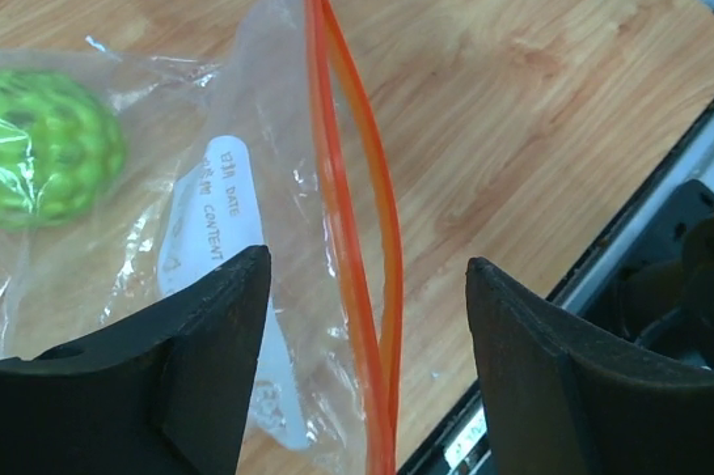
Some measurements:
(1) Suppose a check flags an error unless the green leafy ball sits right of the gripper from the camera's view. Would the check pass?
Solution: No.
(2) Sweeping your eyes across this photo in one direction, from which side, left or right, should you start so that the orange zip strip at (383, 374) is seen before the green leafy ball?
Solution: Right.
